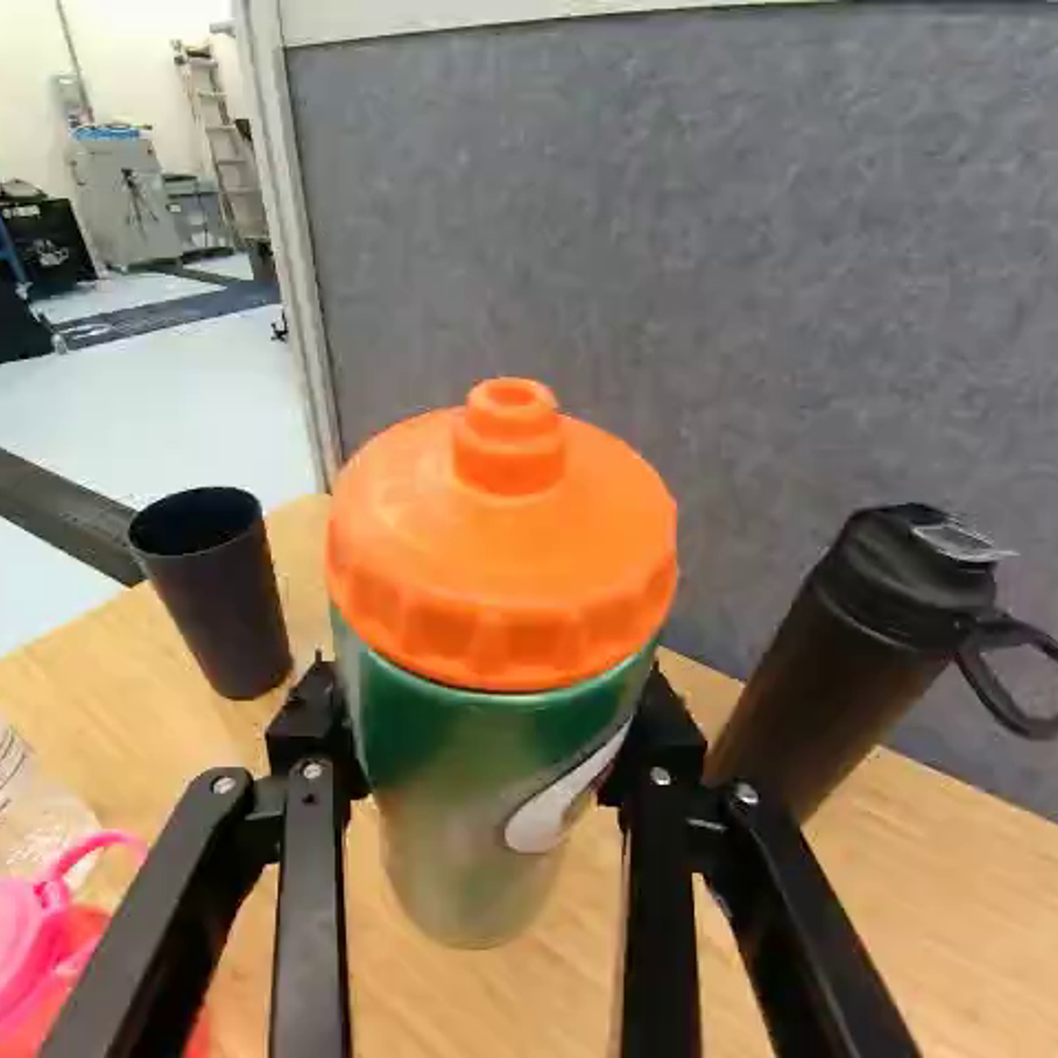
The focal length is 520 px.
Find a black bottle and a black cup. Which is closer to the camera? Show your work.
Black bottle: pixel (893, 607), depth: about 24.0 cm
Black cup: pixel (241, 660), depth: about 42.6 cm
Depths: 24.0 < 42.6
Answer: black bottle
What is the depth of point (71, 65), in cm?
432.2
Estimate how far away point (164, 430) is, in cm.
244.7
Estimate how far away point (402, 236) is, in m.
0.491
